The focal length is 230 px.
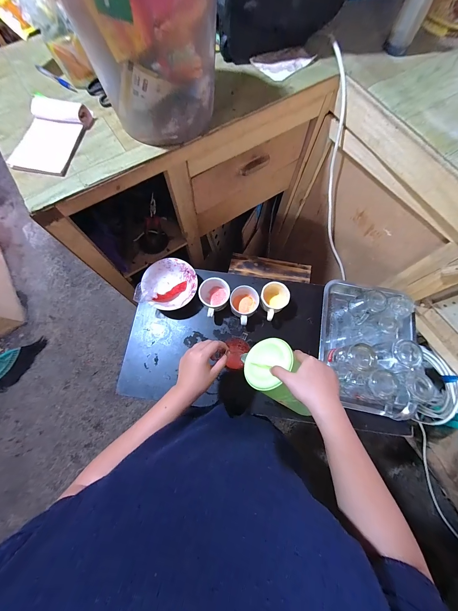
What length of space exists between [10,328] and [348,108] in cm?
176.8

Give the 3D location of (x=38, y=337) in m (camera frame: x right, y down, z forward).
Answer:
(-1.078, 0.181, 1.320)

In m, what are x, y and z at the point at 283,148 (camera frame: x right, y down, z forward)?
(0.162, -0.468, 0.696)

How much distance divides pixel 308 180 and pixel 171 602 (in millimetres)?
978

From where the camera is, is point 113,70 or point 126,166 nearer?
point 113,70

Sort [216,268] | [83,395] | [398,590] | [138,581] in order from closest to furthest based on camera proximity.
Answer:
[138,581], [398,590], [216,268], [83,395]

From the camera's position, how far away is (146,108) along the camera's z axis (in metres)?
0.421

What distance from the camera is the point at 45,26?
0.474 m

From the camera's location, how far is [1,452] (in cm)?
114.3

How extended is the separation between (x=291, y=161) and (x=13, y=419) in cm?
174.8

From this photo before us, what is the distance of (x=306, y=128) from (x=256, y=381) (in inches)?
28.73

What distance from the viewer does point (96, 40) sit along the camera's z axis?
1.137 feet

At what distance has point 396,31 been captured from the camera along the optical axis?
0.552 metres

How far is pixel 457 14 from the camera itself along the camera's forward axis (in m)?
0.542

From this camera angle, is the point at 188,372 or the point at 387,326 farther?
the point at 387,326

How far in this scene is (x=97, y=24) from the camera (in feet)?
1.061

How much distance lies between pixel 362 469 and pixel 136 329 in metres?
0.597

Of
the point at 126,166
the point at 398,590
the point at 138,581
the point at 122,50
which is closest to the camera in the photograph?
the point at 138,581

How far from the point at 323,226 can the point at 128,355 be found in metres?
0.827

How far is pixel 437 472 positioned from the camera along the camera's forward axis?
3.456ft

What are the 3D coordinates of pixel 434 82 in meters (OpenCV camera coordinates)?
(0.486, -0.528, 0.551)

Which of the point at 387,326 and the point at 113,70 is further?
the point at 387,326

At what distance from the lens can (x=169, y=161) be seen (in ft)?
1.692
